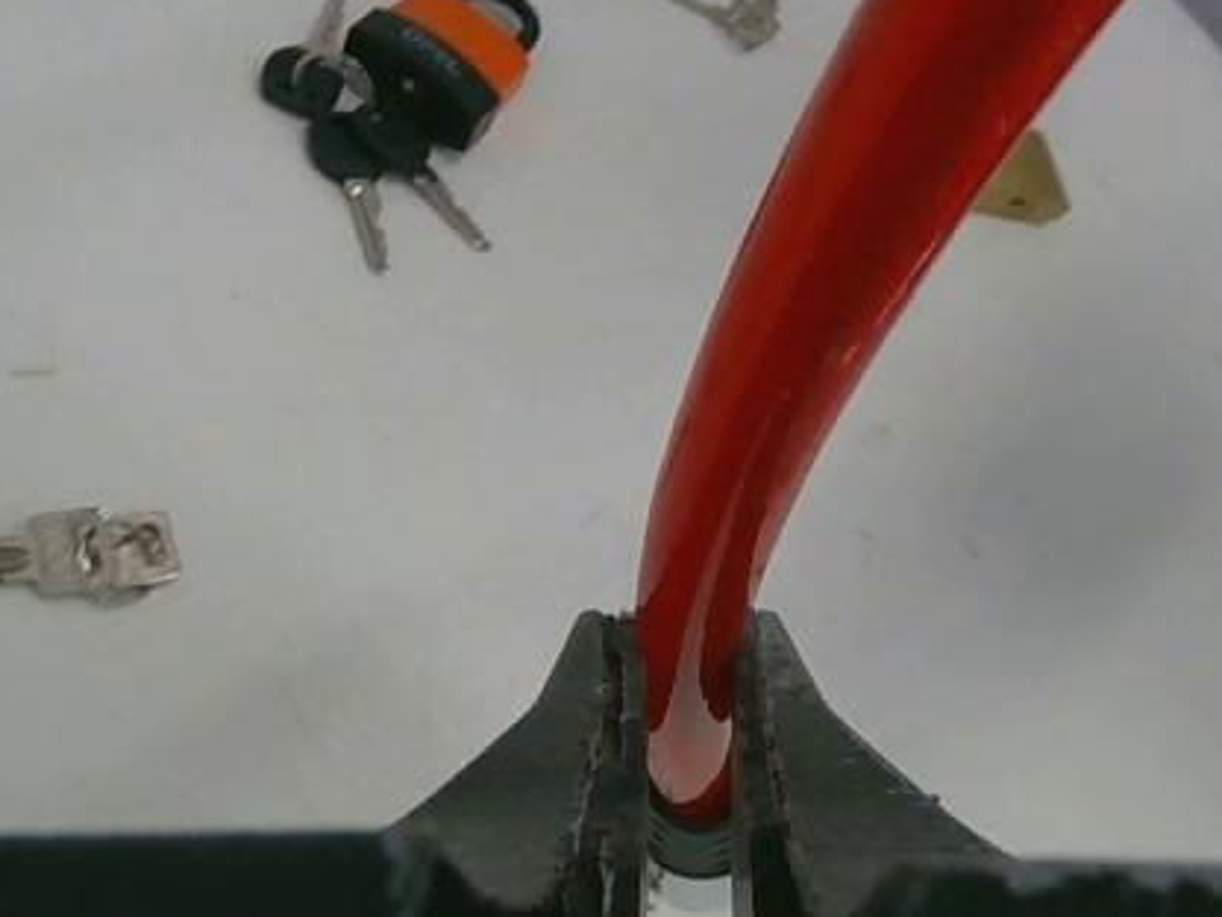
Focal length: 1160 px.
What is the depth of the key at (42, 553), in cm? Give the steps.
True span: about 1.7 cm
Edge pixels: (42, 515), (42, 595)
Span in the image = 595 - 515 = 80 px
Distance = focal length * true span / span in the image = 1160 * 1.7 / 80 = 24.6 cm
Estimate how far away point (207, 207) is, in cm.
30.9
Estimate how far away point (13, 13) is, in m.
0.31
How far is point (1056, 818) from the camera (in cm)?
34.7
